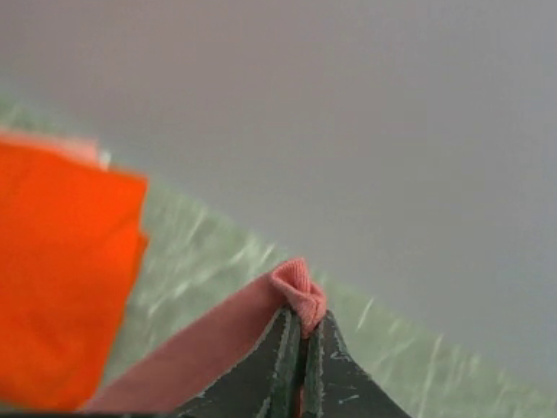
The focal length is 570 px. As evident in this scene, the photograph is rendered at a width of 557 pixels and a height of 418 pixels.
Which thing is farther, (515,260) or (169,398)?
(515,260)

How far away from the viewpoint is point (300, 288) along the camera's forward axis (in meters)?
0.139

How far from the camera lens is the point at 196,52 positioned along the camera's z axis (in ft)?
1.803

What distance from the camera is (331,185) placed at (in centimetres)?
65.5

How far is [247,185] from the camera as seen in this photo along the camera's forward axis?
2.242ft

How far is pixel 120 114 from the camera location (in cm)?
63.4

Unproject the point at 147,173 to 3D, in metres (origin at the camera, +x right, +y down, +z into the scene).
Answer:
(-0.154, -0.041, 0.694)

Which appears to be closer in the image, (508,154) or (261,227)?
(508,154)

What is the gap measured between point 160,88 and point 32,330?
26.9 centimetres

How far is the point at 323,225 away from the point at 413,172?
0.492ft

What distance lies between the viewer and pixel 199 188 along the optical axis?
70.6 centimetres

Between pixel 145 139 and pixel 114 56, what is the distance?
10.8cm

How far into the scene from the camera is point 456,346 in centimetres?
89.5

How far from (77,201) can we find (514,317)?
2.045ft

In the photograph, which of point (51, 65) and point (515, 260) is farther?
point (515, 260)

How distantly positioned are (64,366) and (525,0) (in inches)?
18.60

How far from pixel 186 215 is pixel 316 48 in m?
0.278

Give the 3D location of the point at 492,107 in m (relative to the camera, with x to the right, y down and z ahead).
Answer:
(0.203, -0.096, 0.525)

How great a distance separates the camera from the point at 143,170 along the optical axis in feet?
2.271

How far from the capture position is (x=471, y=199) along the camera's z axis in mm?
628

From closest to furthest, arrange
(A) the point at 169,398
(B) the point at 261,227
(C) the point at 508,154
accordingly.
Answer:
1. (A) the point at 169,398
2. (C) the point at 508,154
3. (B) the point at 261,227

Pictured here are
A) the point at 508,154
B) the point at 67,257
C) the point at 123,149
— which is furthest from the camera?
the point at 123,149

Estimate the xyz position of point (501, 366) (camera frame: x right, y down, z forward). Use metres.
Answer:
(0.387, 0.274, 0.932)
